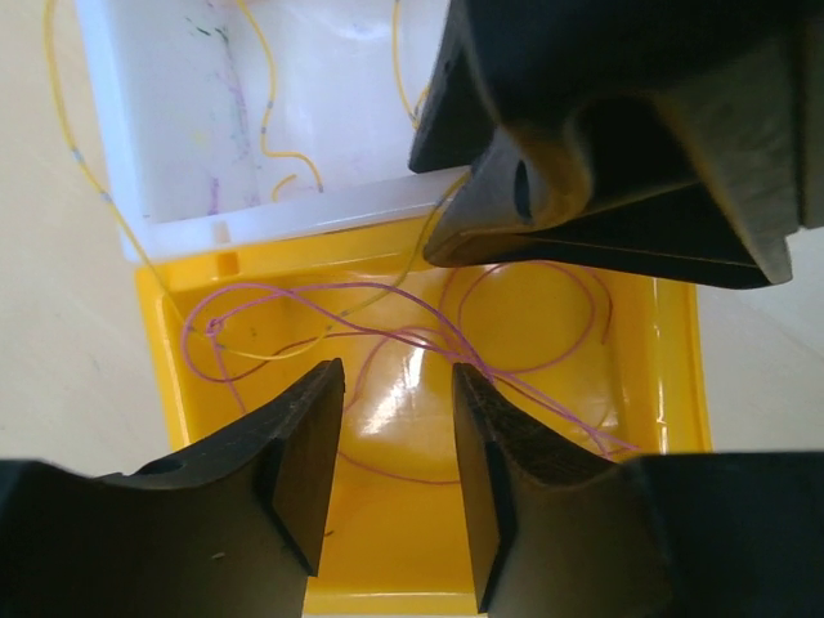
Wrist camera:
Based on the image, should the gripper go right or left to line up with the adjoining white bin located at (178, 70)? Left.
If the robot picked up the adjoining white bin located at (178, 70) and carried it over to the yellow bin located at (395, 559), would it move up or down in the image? Down.
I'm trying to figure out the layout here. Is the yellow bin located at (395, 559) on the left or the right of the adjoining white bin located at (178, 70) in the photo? Right.
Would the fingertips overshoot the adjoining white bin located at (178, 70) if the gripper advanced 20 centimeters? Yep.
